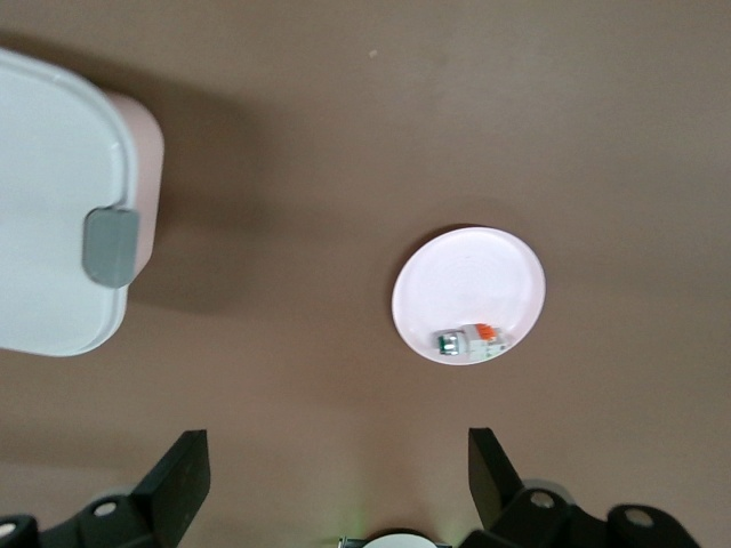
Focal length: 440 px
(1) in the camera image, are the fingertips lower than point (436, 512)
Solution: No
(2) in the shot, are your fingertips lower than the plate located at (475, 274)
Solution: Yes
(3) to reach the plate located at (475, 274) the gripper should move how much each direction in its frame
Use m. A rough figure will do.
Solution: Right: 0.15 metres, up: 0.02 metres and forward: 0.38 metres
